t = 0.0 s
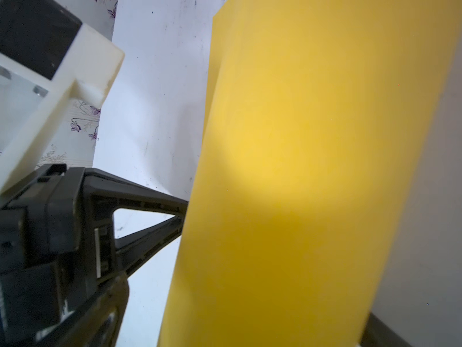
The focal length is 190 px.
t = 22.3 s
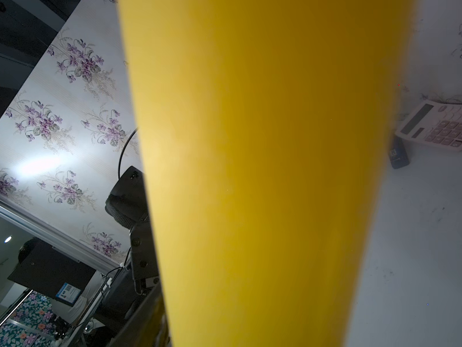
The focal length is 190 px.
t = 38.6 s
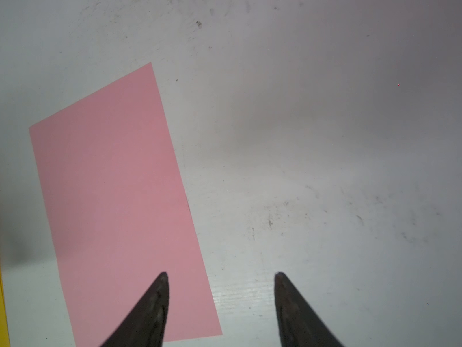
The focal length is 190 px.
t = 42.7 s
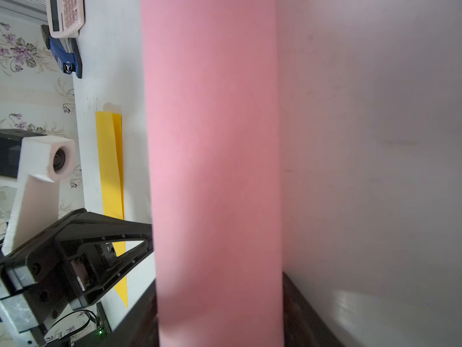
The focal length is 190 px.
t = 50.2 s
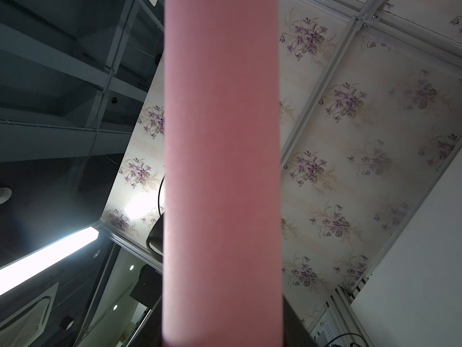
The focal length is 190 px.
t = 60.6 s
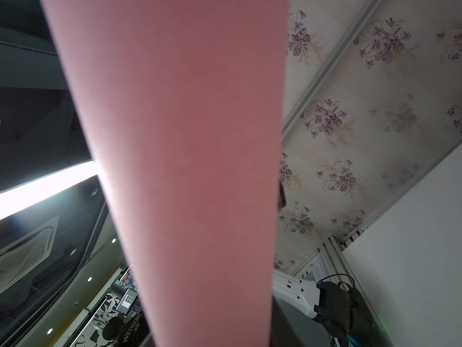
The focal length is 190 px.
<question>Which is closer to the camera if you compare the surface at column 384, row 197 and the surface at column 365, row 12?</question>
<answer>surface at column 365, row 12</answer>
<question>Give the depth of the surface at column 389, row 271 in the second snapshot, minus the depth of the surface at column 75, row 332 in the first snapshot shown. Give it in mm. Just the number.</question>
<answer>389</answer>
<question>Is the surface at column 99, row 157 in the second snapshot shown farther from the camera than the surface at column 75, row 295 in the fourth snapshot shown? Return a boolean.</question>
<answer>True</answer>
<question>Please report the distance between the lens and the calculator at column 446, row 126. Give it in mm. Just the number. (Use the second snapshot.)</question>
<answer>534</answer>
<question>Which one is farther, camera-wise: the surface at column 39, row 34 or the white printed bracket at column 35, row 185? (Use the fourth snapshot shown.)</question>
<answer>surface at column 39, row 34</answer>
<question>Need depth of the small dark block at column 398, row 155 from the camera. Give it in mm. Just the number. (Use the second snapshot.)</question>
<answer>568</answer>
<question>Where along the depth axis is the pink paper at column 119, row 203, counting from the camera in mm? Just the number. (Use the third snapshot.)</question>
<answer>233</answer>
